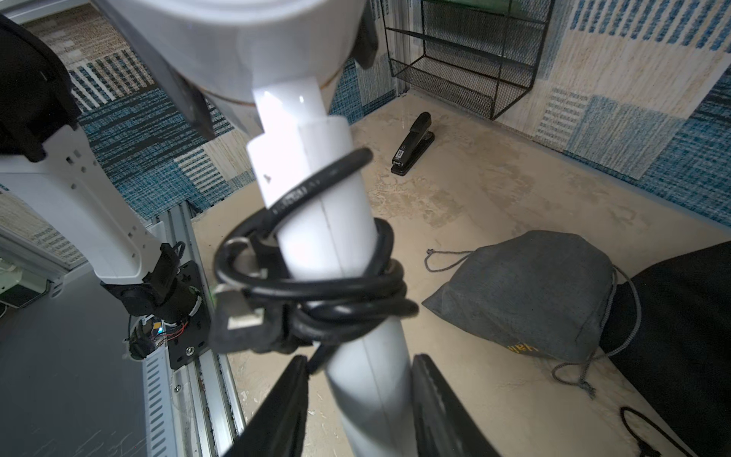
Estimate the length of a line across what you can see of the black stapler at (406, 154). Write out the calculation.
Actual size ≈ 14.9 cm
Edge pixels: (394, 173), (430, 121)
Apparent size = sqrt((430 - 394)^2 + (173 - 121)^2) = 63 px
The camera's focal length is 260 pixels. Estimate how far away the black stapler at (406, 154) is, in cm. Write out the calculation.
Depth = focal length * actual size / apparent size = 260 * 14.9 / 63 = 61.5 cm
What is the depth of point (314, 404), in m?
0.357
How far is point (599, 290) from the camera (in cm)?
31.9
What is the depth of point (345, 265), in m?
0.078
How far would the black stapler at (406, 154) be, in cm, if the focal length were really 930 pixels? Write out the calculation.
Depth = focal length * actual size / apparent size = 930 * 14.9 / 63 = 220.0 cm
